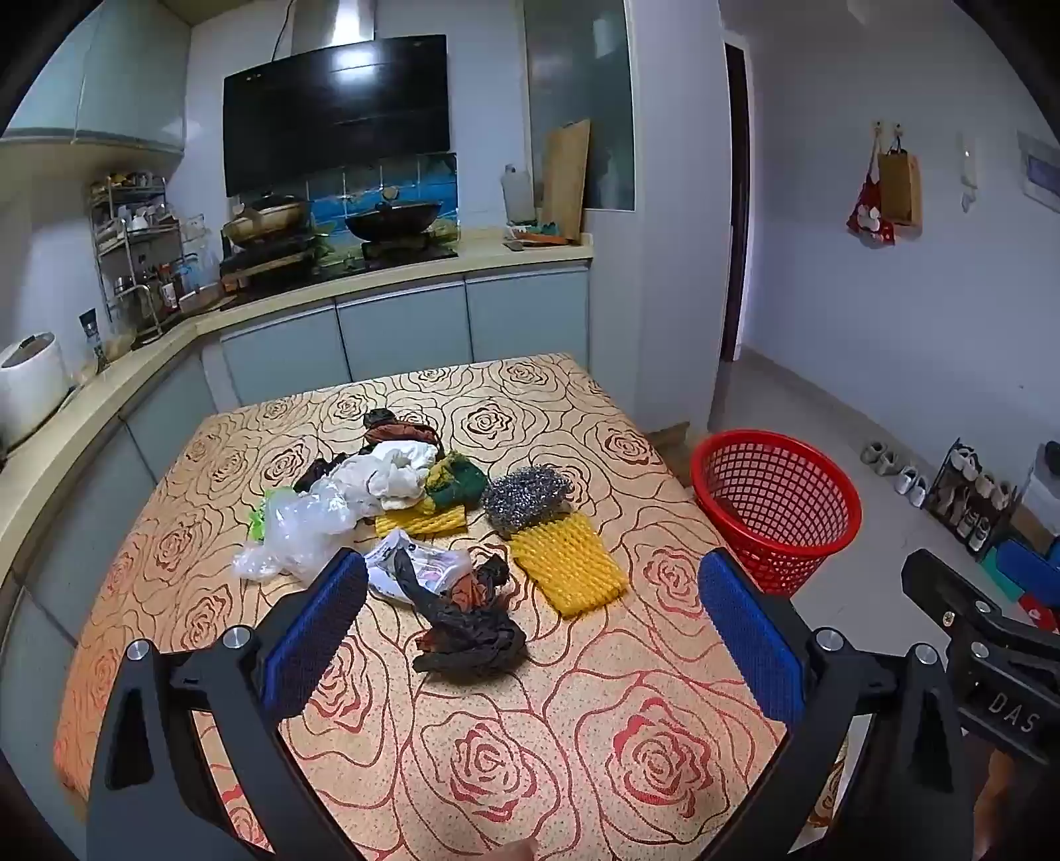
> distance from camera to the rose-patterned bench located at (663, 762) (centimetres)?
17.0 centimetres
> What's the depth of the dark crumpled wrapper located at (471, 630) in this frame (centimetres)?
19.8 centimetres
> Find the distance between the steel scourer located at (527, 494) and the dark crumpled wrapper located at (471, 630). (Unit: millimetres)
139 millimetres
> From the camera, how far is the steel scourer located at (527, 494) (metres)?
0.321 metres
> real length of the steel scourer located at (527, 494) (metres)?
0.073 metres
